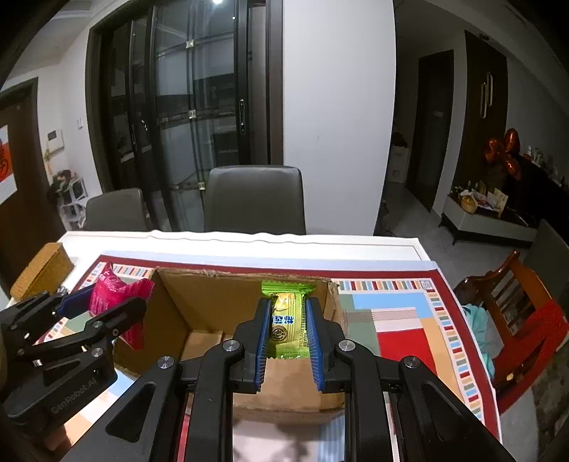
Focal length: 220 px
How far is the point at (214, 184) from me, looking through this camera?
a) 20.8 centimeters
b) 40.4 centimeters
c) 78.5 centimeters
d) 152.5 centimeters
c)
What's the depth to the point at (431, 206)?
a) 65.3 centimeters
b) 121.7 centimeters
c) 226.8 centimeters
c)
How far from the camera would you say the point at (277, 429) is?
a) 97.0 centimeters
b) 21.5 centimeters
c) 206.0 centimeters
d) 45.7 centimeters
b)
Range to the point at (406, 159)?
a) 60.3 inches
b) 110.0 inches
b)
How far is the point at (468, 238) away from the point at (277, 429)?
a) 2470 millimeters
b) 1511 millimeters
a)
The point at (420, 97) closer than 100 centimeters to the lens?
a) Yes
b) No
b)
